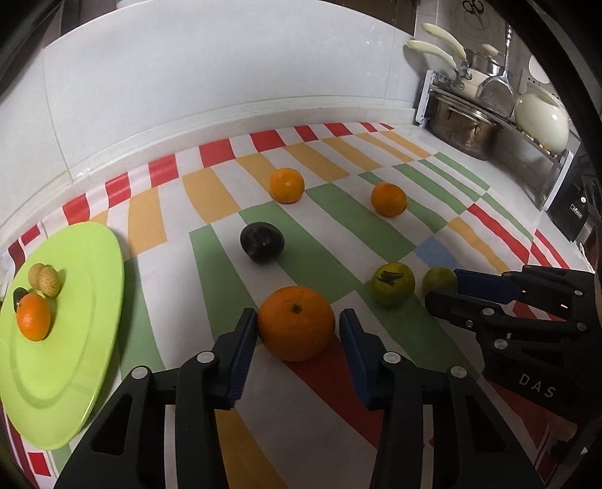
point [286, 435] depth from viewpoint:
9.0 cm.
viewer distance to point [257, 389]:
10.7 cm.
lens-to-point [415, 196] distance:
23.6 cm.
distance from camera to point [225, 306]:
13.9 cm.
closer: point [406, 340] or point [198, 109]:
Point [406, 340].
